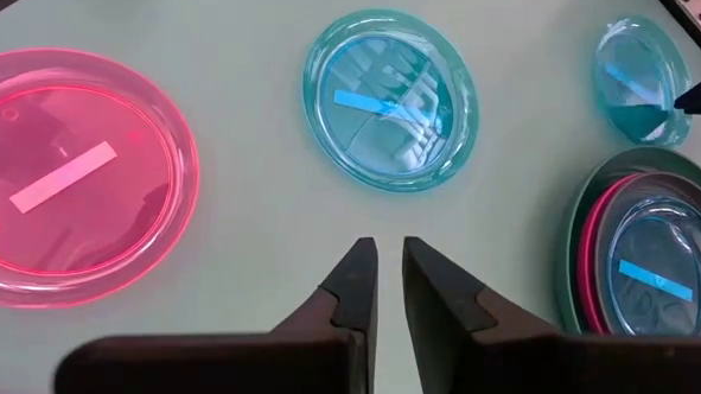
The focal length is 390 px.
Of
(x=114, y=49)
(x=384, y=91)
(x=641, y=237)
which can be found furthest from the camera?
(x=641, y=237)

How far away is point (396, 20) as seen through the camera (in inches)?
13.75

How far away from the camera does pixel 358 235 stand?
1.009 ft

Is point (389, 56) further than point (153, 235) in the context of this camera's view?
Yes

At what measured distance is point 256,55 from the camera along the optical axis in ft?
1.016

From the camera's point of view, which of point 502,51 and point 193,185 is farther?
point 502,51

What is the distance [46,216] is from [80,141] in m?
0.053

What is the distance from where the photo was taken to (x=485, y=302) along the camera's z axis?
6.8cm

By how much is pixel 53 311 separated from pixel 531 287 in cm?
36.8

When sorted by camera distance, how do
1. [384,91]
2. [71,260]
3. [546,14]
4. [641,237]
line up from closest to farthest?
[71,260]
[384,91]
[641,237]
[546,14]

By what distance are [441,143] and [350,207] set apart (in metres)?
0.105

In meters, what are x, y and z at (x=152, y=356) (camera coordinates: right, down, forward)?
(-0.018, 0.014, 0.034)

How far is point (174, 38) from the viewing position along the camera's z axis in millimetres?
292

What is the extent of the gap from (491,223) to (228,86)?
0.253m

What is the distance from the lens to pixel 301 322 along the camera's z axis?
62 mm

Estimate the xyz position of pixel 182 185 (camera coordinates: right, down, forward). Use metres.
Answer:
(-0.120, -0.008, 0.273)

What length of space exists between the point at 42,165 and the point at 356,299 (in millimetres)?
273

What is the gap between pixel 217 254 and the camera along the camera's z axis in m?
0.273

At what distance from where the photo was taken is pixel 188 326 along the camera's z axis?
0.258 metres

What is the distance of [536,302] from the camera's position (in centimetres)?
34.7

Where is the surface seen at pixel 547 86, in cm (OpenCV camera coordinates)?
(20.5, -11.5, 40.0)

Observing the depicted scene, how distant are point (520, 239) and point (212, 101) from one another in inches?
11.44
